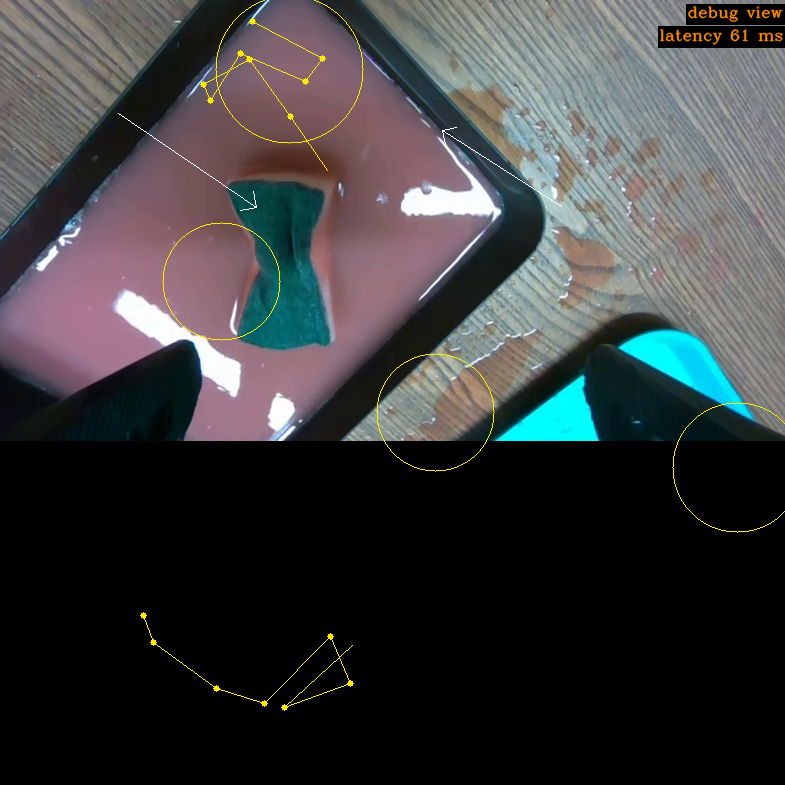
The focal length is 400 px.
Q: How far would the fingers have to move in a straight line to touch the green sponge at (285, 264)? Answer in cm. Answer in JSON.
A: {"estimate_cm": 11.7}
